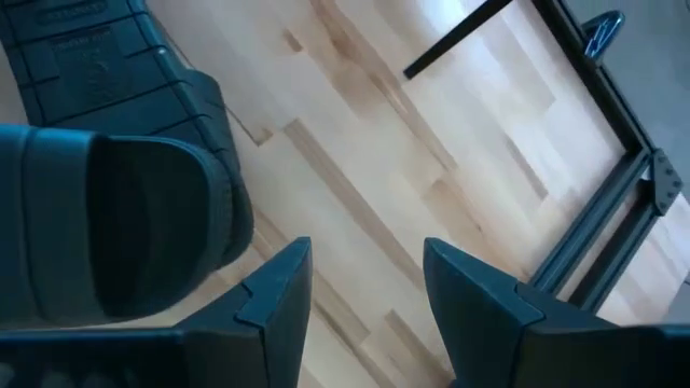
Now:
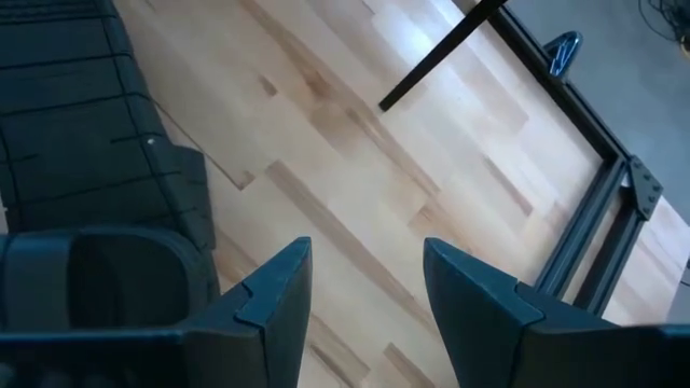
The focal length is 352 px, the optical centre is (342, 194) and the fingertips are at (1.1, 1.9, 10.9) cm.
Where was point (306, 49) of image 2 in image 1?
[334, 5]
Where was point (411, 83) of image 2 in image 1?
[439, 52]
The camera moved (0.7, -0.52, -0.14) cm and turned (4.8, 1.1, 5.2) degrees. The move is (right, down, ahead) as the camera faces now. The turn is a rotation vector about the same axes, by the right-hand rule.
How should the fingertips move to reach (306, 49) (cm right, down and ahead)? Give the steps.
Same point in image 1: (334, 5)
Lens distortion: small
Corrected for the turn = (334, 5) rotated by (-4.8, -1.1, -5.2) degrees = (313, 43)
Parallax in x = 313 - 306 = 7 px, too small to triangulate
Depth ~ 32.5 cm
Right of the camera = (x - centre x) * depth / focal length = (306 - 342) * 32.5 / 352 = -3.3 cm
Down from the camera = (y - centre y) * depth / focal length = (49 - 194) * 32.5 / 352 = -13.4 cm
From the fingertips = (right, down, depth) - fingertips = (-3.3, -13.4, 32.5) - (1.1, 1.9, 10.9) = (-4.4, -15.3, 21.6) cm
Is that point where the fingertips would close? no
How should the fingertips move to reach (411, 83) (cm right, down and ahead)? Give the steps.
Same point in image 1: (439, 52)
Lens distortion: small
Corrected for the turn = (439, 52) rotated by (-4.8, -1.1, -5.2) degrees = (417, 78)
Parallax in x = 417 - 411 = 6 px, too small to triangulate
Depth ~ 33.9 cm
Right of the camera = (x - centre x) * depth / focal length = (411 - 342) * 33.9 / 352 = 6.6 cm
Down from the camera = (y - centre y) * depth / focal length = (83 - 194) * 33.9 / 352 = -10.7 cm
From the fingertips = (right, down, depth) - fingertips = (6.6, -10.7, 33.9) - (1.1, 1.9, 10.9) = (5.5, -12.6, 23.0) cm
Is that point where the fingertips would close? no
